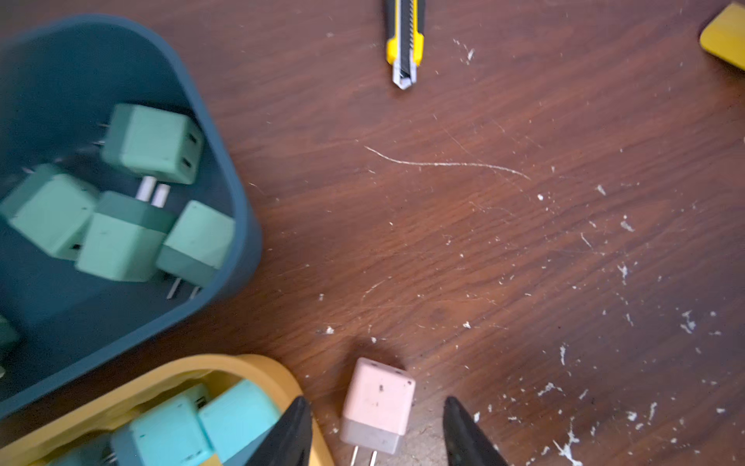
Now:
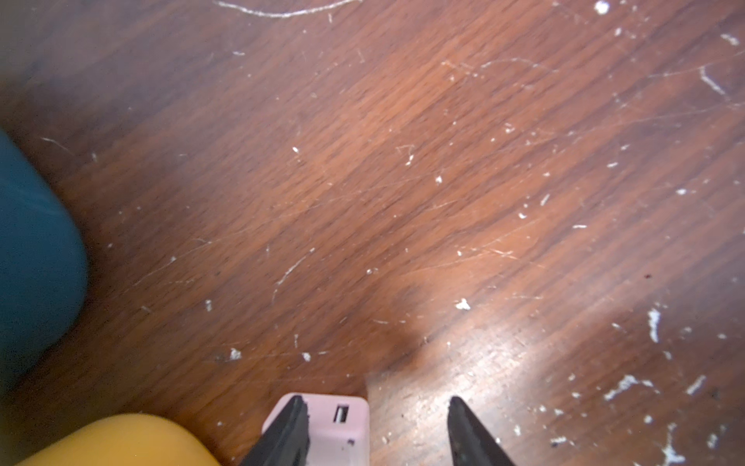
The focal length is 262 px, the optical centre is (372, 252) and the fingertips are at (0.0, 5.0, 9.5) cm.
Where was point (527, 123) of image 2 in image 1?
[506, 239]
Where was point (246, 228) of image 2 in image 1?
[355, 257]
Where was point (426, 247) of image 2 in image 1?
[451, 288]
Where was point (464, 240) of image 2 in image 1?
[471, 289]
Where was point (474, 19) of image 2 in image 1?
[486, 187]
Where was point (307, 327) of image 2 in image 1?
[378, 322]
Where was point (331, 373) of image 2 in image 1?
[386, 353]
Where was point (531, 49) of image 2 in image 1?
[509, 206]
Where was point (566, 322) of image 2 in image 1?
[519, 345]
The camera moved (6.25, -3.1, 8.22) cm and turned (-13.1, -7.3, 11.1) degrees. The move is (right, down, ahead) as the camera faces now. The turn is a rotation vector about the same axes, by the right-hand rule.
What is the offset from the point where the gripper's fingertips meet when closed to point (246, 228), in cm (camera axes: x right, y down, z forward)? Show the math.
Match in image 1: (355, 257)
Lens distortion: small
With the camera's turn undone = (355, 257) rotated by (13.1, 7.3, -11.1) degrees = (384, 197)
Shift in x = 384 - 246 = 138 px
Pixels from centre = 384 - 372 = 12 px
Depth = (focal length * move right - pixels from centre * move ahead) / shift = (262 * 6.25 - 12 * 8.22) / 138 = (1637.5 - 98.64) / 138 = 1538.86 / 138 = 11.2 cm
Right of the camera = (x - centre x) * depth / focal length = (246 - 372) * 11.2 / 262 = -5.4 cm
Down from the camera = (y - centre y) * depth / focal length = (228 - 252) * 11.2 / 262 = -1.0 cm
Offset = (right, down, depth) - fingertips = (-5.4, -1.0, 11.2) - (0.0, 5.0, 9.5) = (-5.4, -6.0, 1.7) cm
Between the fingers? no
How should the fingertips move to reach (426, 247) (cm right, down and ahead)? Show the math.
Match in image 1: (451, 288)
Lens distortion: small
With the camera's turn undone = (451, 288) rotated by (13.1, 7.3, -11.1) degrees = (489, 208)
Shift in x = 489 - 426 = 63 px
Pixels from centre = 489 - 372 = 117 px
Depth = (focal length * move right - pixels from centre * move ahead) / shift = (262 * 6.25 - 117 * 8.22) / 63 = (1637.5 - 961.74) / 63 = 675.76 / 63 = 10.7 cm
Right of the camera = (x - centre x) * depth / focal length = (426 - 372) * 10.7 / 262 = 2.2 cm
Down from the camera = (y - centre y) * depth / focal length = (247 - 252) * 10.7 / 262 = -0.2 cm
Offset = (right, down, depth) - fingertips = (2.2, -0.2, 10.7) - (0.0, 5.0, 9.5) = (2.2, -5.2, 1.2) cm
Between the fingers? no
